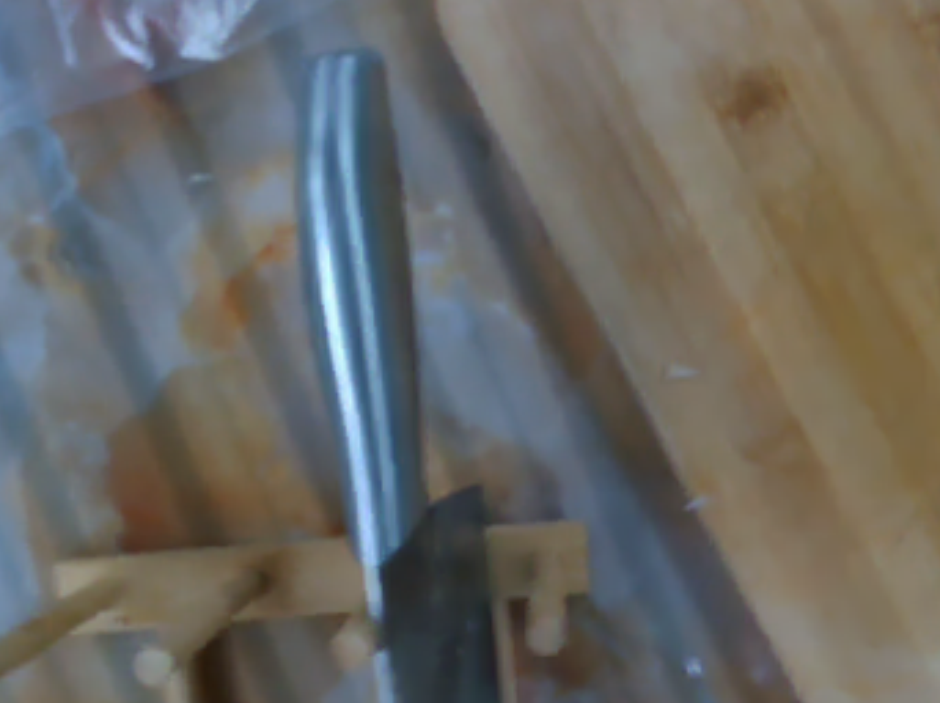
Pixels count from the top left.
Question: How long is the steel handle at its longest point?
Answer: About 0.116 meters.

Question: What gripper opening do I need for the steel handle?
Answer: About 0.023 meters, judging by the image.

